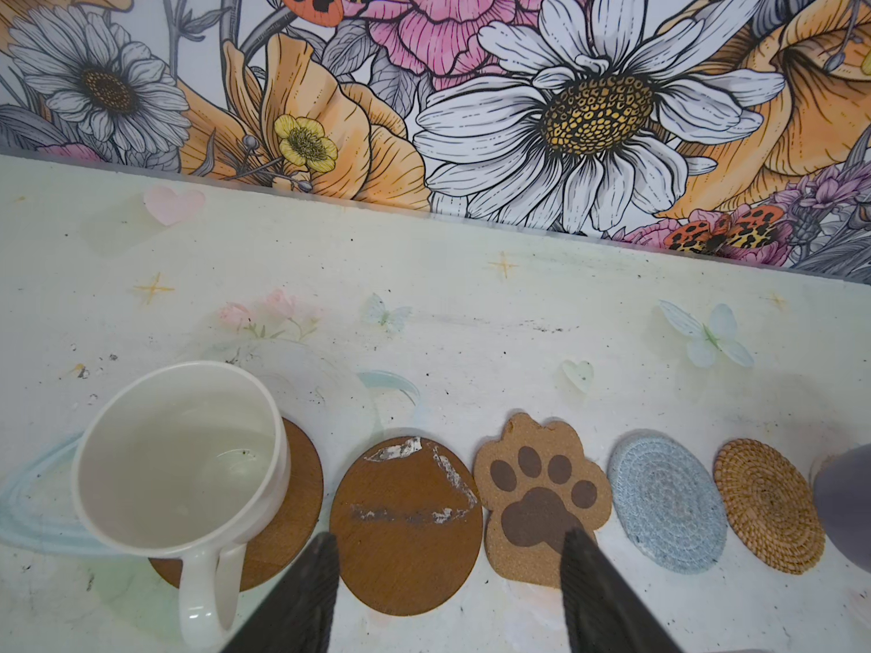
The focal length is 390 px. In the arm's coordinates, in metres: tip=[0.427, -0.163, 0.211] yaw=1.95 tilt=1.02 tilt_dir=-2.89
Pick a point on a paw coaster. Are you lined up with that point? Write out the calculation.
Paw coaster: at (541, 496)
Spot straight below the gripper: (392, 573)
Gap right in the image ≈ 0.115 m
Gap up in the image ≈ 0.050 m
Image right, in the arm's axes = (cos(yaw), sin(yaw)) = (cos(1.95), sin(1.95)) = (-0.370, 0.929)
Image up, in the arm's axes = (-sin(yaw), cos(yaw)) = (-0.929, -0.370)
Move = gap right × image right + gap up × image up = 0.115 × (-0.370, 0.929) + 0.050 × (-0.929, -0.370) = (-0.089, 0.088) m
New position = tip + move = (0.427, -0.163) + (-0.089, 0.088) = (0.338, -0.075) m
Distance to move = √((-0.089)² + 0.088²) = 0.125 m
Lined up (within 0.02 m)? 0.125 ≥ 0.02, so no
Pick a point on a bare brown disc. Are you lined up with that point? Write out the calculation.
Bare brown disc: at (404, 526)
Spot straight below the gripper: (392, 573)
Gap right in the image ≈ 0.006 m
Gap up in the image ≈ 0.027 m
Image right, in the arm's axes = (cos(yaw), sin(yaw)) = (cos(1.95), sin(1.95)) = (-0.370, 0.929)
Image up, in the arm's axes = (-sin(yaw), cos(yaw)) = (-0.929, -0.370)
Move = gap right × image right + gap up × image up = 0.006 × (-0.370, 0.929) + 0.027 × (-0.929, -0.370) = (-0.027, -0.004) m
New position = tip + move = (0.427, -0.163) + (-0.027, -0.004) = (0.400, -0.167) m
Distance to move = √((-0.027)² + (-0.004)²) = 0.027 m
Lined up (within 0.02 m)? 0.027 ≥ 0.02, so no
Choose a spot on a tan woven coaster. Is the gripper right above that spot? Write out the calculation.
Tan woven coaster: at (770, 504)
Spot straight below the gripper: (392, 573)
Gap right in the image ≈ 0.338 m
Gap up in the image ≈ 0.052 m
Image right, in the arm's axes = (cos(yaw), sin(yaw)) = (cos(1.95), sin(1.95)) = (-0.370, 0.929)
Image up, in the arm's axes = (-sin(yaw), cos(yaw)) = (-0.929, -0.370)
Move = gap right × image right + gap up × image up = 0.338 × (-0.370, 0.929) + 0.052 × (-0.929, -0.370) = (-0.173, 0.295) m
New position = tip + move = (0.427, -0.163) + (-0.173, 0.295) = (0.254, 0.132) m
Distance to move = √((-0.173)² + 0.295²) = 0.342 m
Lined up (within 0.02 m)? 0.342 ≥ 0.02, so no
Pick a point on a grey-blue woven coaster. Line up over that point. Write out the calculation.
Grey-blue woven coaster: at (667, 504)
Spot straight below the gripper: (392, 573)
Gap right in the image ≈ 0.228 m
Gap up in the image ≈ 0.048 m
Image right, in the arm's axes = (cos(yaw), sin(yaw)) = (cos(1.95), sin(1.95)) = (-0.370, 0.929)
Image up, in the arm's axes = (-sin(yaw), cos(yaw)) = (-0.929, -0.370)
Move = gap right × image right + gap up × image up = 0.228 × (-0.370, 0.929) + 0.048 × (-0.929, -0.370) = (-0.129, 0.194) m
New position = tip + move = (0.427, -0.163) + (-0.129, 0.194) = (0.298, 0.031) m
Distance to move = √((-0.129)² + 0.194²) = 0.233 m
Lined up already (within 0.02 m)? 0.233 ≥ 0.02, so no
